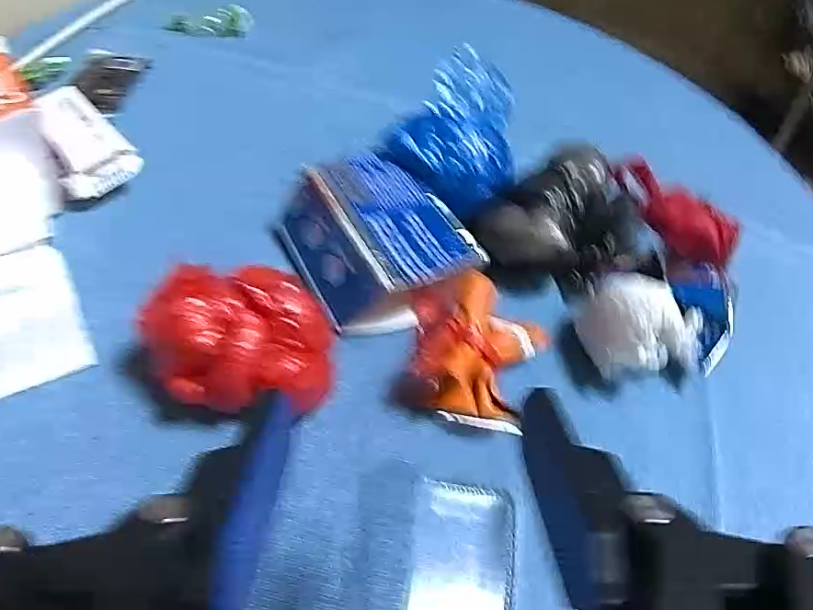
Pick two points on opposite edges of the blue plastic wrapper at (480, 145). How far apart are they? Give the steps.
True size ≈ 6.1 cm
Edges: (427, 102), (512, 170)
Apparent size = √((512 − 427)² + (170 − 102)²) = 109 px
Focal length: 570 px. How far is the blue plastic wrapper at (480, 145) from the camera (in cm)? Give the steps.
Depth = focal length × true size / apparent size = 570 × 6.1 / 109 = 31.9 cm
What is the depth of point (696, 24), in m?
2.269
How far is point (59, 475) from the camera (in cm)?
18.0
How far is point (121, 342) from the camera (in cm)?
23.1
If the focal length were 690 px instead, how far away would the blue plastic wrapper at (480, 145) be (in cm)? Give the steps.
Depth = focal length × true size / apparent size = 690 × 6.1 / 109 = 38.6 cm
